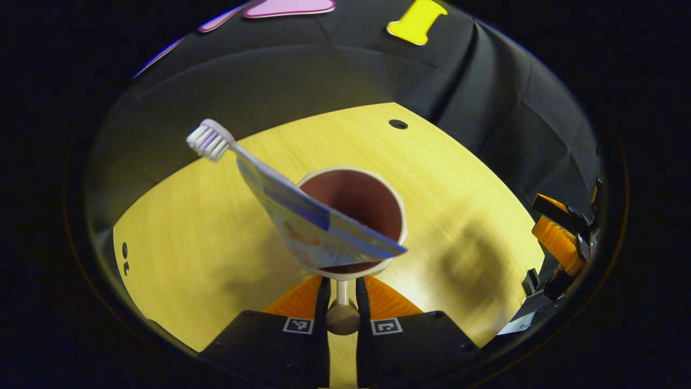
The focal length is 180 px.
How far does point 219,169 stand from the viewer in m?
0.271

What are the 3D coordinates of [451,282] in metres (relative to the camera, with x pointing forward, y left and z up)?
(0.206, -0.168, -0.150)

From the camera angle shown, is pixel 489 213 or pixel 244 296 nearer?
pixel 244 296

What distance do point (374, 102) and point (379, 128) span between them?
0.113 meters

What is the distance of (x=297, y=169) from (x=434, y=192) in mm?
256

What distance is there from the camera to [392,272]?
0.212 metres

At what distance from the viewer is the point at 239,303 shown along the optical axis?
15.9 cm

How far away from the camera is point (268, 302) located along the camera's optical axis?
169 millimetres

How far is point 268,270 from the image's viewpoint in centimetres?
19.4

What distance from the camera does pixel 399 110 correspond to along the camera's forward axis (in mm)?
455

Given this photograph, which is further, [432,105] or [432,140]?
[432,105]

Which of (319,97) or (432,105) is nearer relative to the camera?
(319,97)

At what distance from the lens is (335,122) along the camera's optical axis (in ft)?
1.230

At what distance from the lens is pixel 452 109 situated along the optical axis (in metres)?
0.486

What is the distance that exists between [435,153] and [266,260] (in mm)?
422

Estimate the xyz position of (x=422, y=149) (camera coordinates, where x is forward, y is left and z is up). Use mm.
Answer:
(363, -182, 132)

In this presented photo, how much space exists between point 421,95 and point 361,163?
15.20 inches

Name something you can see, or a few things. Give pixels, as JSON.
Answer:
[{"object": "blue-and-white toothpaste tube", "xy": [318, 227]}, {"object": "white-bristled toothbrush", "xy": [210, 141]}]
